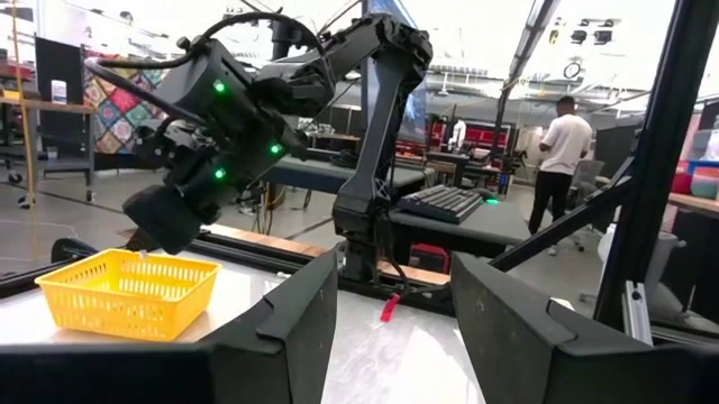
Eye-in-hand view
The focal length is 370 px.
lens-to-spot at 463,284 distance:
10 centimeters
lens-to-spot at 612,89 distance:
412 centimeters
lens-to-spot at 666,296 distance:
297 centimeters
